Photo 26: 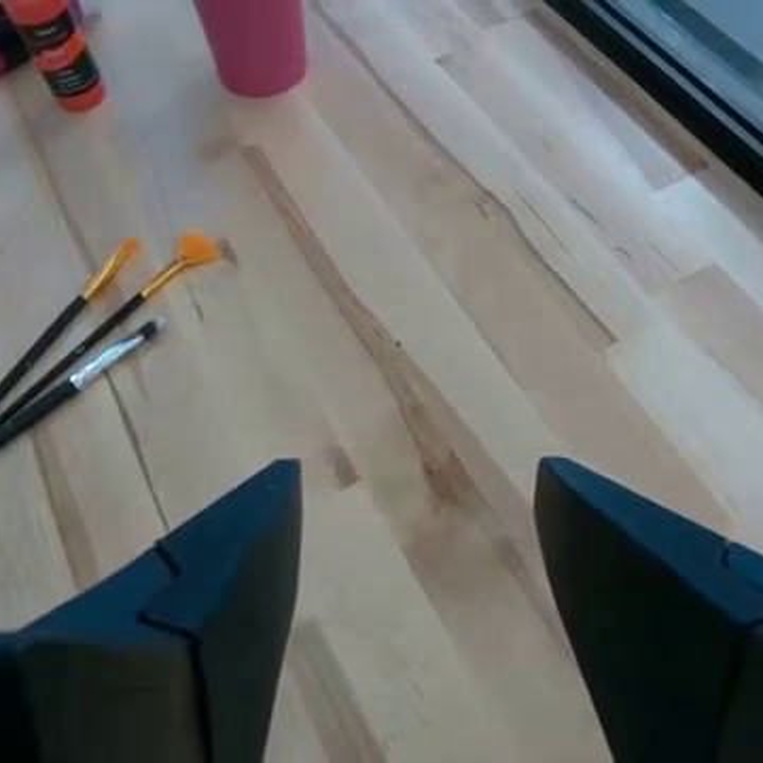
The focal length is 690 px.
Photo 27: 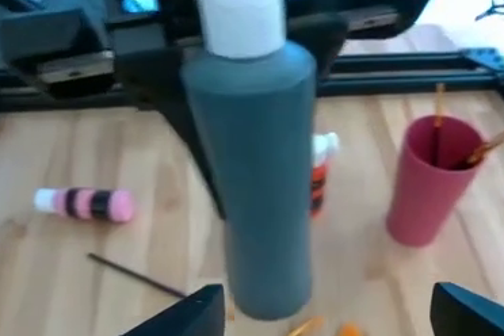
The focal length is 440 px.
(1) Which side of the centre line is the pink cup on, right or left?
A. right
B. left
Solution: A.
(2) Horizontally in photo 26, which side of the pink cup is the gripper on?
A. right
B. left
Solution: A.
